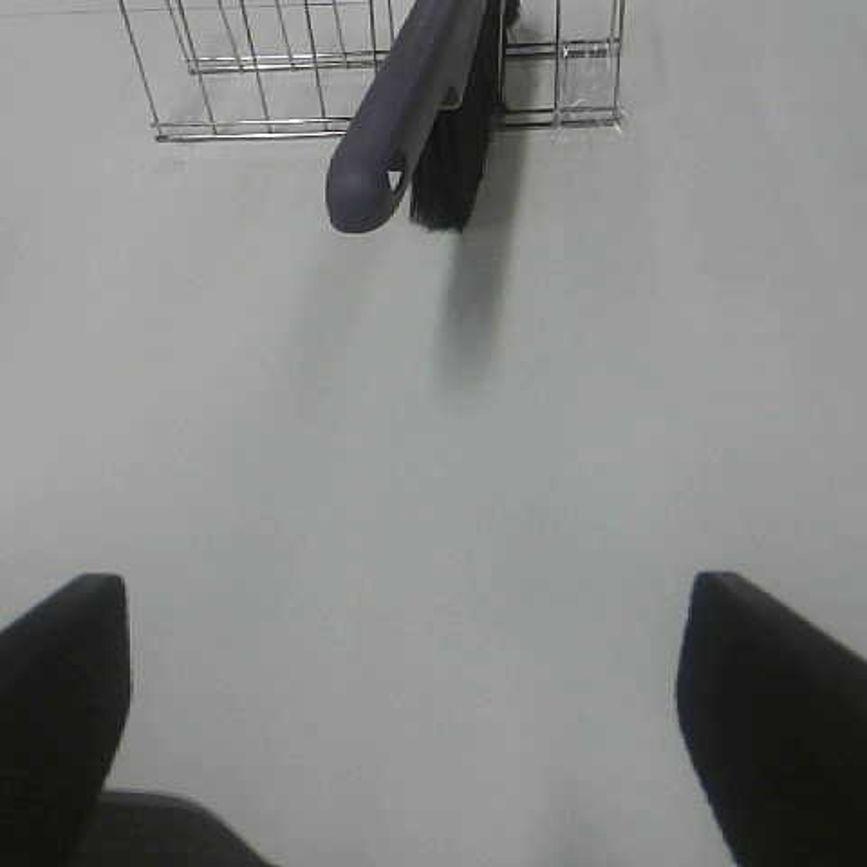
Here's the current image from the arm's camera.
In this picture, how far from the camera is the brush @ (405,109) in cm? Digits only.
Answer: 35.4
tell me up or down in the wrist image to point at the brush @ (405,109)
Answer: up
